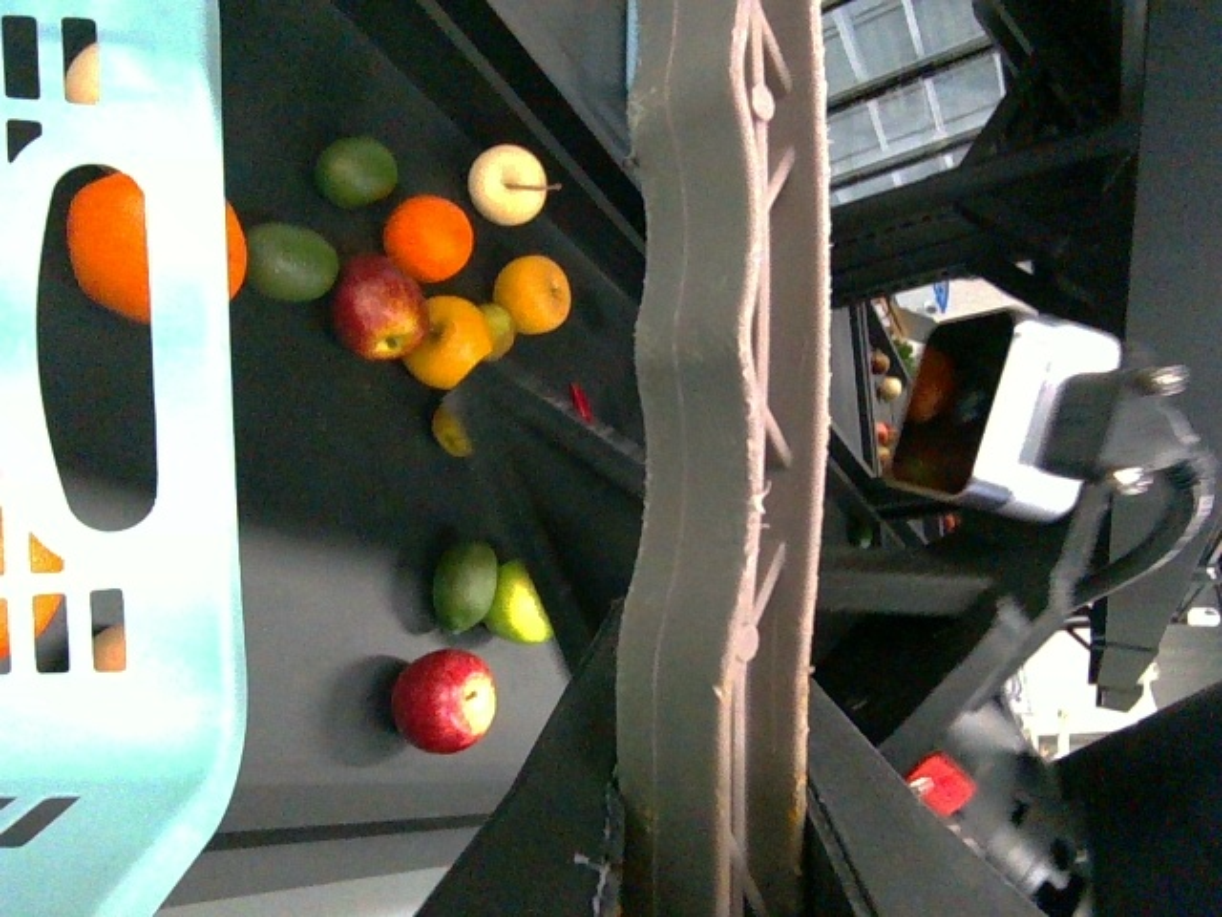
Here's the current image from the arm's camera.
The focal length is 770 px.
What's the depth of the lemon at (516,619) in this frame? Measure in millimeters. Use a full sentence. Answer: The distance between the lens and the lemon at (516,619) is 685 mm.
Need depth of the apple at (443,698) from the camera. Measure in millimeters. Use a full sentence. Answer: In this image, the depth of the apple at (443,698) is roughly 578 mm.
Would the apple at (443,698) go between two walls 50 mm apart? Write 1 for yes and 0 for no. Answer: 0
